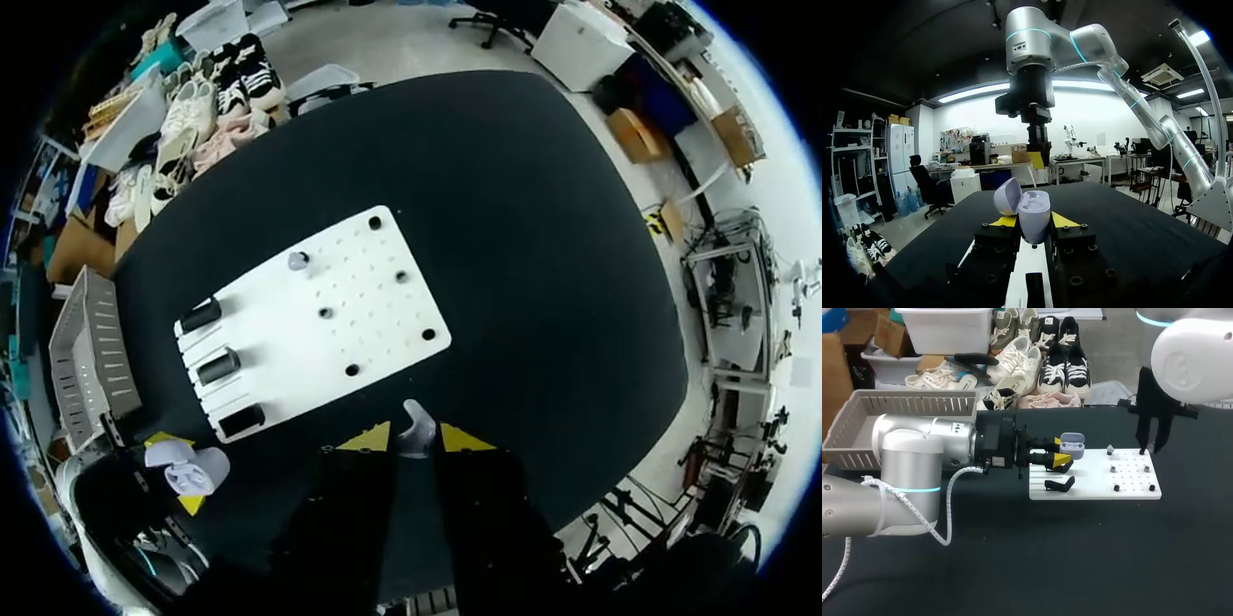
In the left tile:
- How far away does the spot at [283, 143] sit from the point where this was shot?
- 10.1 inches
- I'm wondering how far the spot at [283, 143] is from the white board at [371, 322].
- 10.1 inches
- Work out how far the white board at [371, 322] is from the camera's viewpoint.
- 10.1 inches
- How far into the scene is the spot at [469, 133], counting from the camera?
- 10.9 inches
- So how far away from us is the spot at [552, 513] in this picture?
- 11.1 inches
- Can you estimate how far the spot at [511, 256] is from the spot at [446, 129]?
- 7.0 inches
- What distance is there between the spot at [403, 375] and the spot at [549, 420]?
- 7.3 inches
